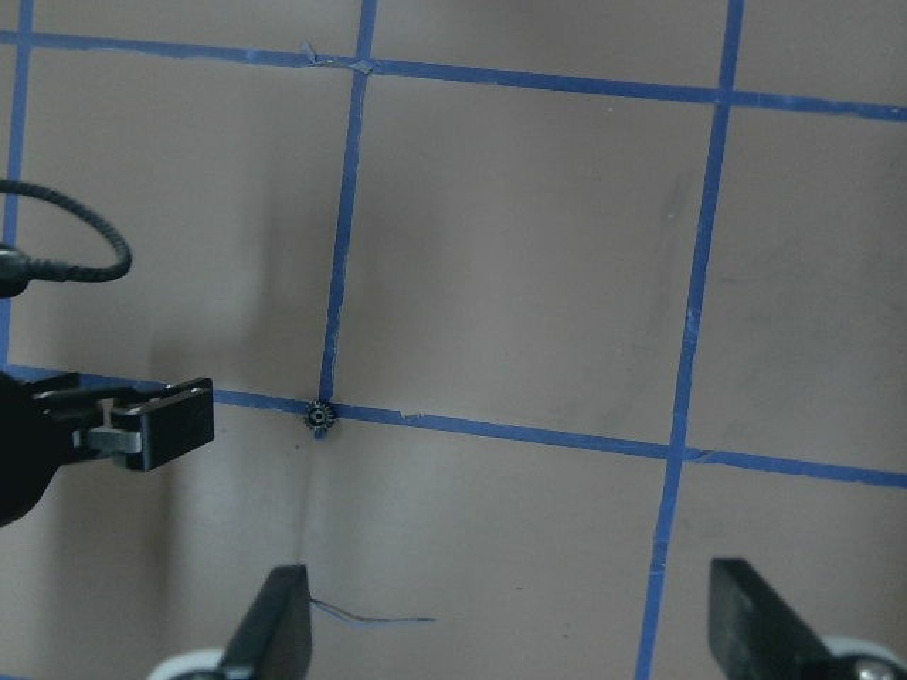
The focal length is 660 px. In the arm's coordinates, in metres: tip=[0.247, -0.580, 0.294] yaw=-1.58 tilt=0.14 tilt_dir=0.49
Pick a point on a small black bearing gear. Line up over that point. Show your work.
Small black bearing gear: pixel (319, 418)
Where the gripper would land: (504, 426)
Gap right in the picture: about -0.128 m
Gap up in the picture: about 0.009 m
Picture right, in the arm's axes = (cos(yaw), sin(yaw)) = (cos(-1.58), sin(-1.58)) = (-0.009, -1.000)
Picture up, in the arm's axes = (-sin(yaw), cos(yaw)) = (1.000, -0.009)
Move = gap right * picture right + gap up * picture up = -0.128 * (-0.009, -1.000) + 0.009 * (1.000, -0.009) = (0.010, 0.128) m
New position = tip + move = (0.247, -0.580) + (0.010, 0.128) = (0.257, -0.452) m
Distance to move = sqrt(0.010^2 + 0.128^2) = 0.128 m
Lined up before moving (within 0.02 m)? 0.128 >= 0.02, so no
